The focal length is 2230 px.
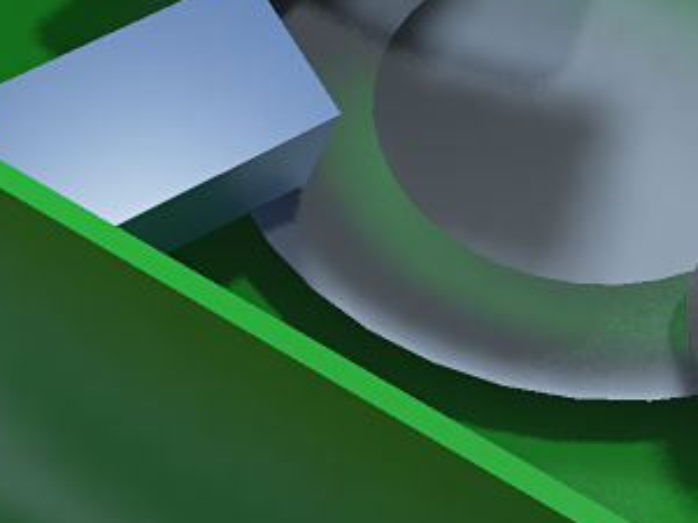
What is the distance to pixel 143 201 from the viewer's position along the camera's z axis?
1.766ft

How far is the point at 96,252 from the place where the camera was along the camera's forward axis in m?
0.401

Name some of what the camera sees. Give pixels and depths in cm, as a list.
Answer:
- plate [566,103]: 63.4 cm

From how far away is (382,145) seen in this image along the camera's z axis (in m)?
0.623

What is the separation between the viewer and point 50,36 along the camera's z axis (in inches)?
25.58
